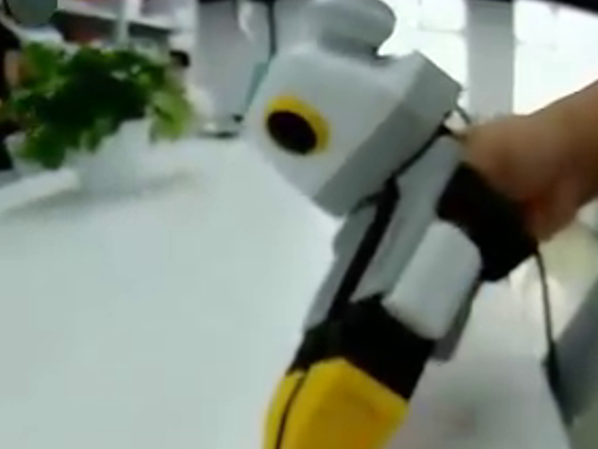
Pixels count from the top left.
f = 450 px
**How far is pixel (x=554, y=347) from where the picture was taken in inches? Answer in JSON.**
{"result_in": 9.8}

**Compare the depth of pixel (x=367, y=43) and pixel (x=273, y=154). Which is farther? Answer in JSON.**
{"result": "pixel (x=273, y=154)"}

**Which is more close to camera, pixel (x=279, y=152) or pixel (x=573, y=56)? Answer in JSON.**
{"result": "pixel (x=279, y=152)"}

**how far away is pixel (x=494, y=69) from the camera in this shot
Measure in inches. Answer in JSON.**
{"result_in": 181.5}

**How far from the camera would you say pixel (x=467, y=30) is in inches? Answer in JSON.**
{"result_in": 180.8}

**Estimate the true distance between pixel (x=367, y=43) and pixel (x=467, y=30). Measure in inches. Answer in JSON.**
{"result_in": 208.6}

